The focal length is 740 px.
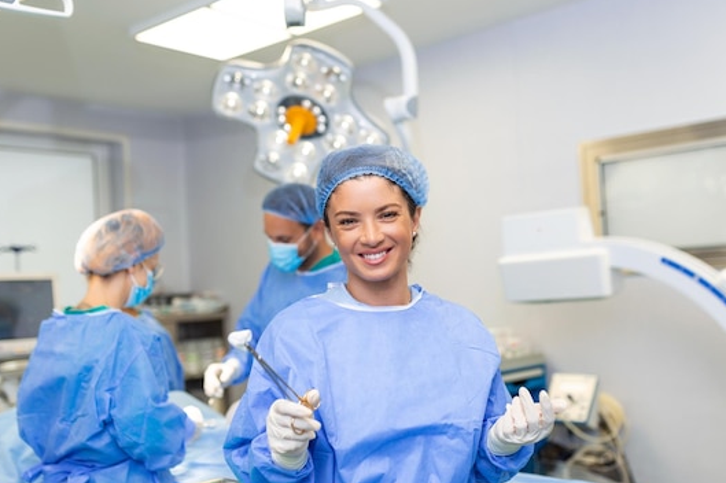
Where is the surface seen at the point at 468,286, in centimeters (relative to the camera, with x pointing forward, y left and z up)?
(369, -53, -22)

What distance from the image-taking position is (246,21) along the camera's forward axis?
2.62 m

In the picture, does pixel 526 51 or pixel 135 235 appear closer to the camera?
pixel 135 235

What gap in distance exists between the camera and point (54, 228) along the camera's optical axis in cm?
311

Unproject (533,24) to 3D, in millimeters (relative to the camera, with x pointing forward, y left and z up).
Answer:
(3478, -801, 1023)

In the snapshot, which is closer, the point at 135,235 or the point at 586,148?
the point at 135,235

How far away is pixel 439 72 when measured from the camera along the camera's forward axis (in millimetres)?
3846

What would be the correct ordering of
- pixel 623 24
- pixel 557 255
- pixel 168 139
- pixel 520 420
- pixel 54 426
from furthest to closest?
pixel 168 139, pixel 623 24, pixel 557 255, pixel 54 426, pixel 520 420

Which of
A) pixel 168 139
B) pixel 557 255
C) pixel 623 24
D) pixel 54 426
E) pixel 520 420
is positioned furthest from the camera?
pixel 168 139

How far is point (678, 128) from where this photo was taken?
2996 mm

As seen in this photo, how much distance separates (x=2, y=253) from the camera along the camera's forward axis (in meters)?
3.68

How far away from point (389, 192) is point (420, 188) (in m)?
0.10

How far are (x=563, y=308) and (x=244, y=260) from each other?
7.22 ft

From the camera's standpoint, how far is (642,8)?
10.2 ft

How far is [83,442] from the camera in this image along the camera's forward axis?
1.85 metres

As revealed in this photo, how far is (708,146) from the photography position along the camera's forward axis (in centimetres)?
293

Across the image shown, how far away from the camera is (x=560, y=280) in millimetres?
2506

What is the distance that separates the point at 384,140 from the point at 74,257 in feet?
3.53

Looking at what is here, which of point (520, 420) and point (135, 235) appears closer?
point (520, 420)

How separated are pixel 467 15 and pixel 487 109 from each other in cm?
47

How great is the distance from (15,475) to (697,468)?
2530 millimetres

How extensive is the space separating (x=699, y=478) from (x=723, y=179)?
1.21m

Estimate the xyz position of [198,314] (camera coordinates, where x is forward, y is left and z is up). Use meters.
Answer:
(4.69, 1.04, -0.47)
